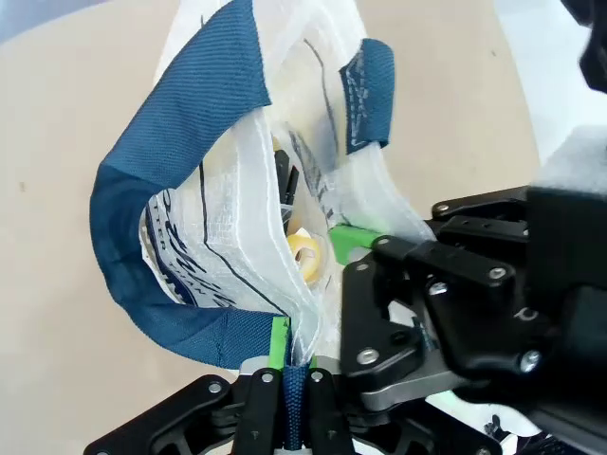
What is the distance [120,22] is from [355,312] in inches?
16.34

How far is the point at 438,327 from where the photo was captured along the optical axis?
3.51 inches

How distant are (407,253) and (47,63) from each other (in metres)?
0.43

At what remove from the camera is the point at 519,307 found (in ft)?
0.25

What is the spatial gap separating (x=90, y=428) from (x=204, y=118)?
0.41 meters

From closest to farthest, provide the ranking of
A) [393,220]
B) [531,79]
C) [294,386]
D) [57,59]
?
[294,386]
[393,220]
[57,59]
[531,79]

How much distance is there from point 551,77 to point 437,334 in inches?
31.46

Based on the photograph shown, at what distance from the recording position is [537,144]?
615 millimetres

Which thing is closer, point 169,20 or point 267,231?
point 267,231

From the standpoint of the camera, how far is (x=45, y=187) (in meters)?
0.29

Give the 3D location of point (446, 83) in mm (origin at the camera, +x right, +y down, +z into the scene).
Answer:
(218, -260, 479)

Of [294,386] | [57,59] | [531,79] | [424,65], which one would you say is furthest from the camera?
[531,79]

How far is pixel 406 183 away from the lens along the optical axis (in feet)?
1.50

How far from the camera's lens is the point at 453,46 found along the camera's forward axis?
48.3 centimetres

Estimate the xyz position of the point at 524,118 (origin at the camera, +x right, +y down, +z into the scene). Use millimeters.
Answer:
(434, -258, 569)

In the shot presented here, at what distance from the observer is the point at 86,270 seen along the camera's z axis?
1.032 ft

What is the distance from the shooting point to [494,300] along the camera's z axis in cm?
8.3

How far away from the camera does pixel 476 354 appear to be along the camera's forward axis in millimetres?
72

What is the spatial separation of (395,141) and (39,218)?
453 mm

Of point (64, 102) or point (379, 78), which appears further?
point (64, 102)

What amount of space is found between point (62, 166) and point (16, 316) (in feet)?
0.58

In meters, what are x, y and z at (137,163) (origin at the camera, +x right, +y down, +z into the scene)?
(-0.062, -0.029, 0.109)

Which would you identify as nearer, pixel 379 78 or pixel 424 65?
pixel 379 78
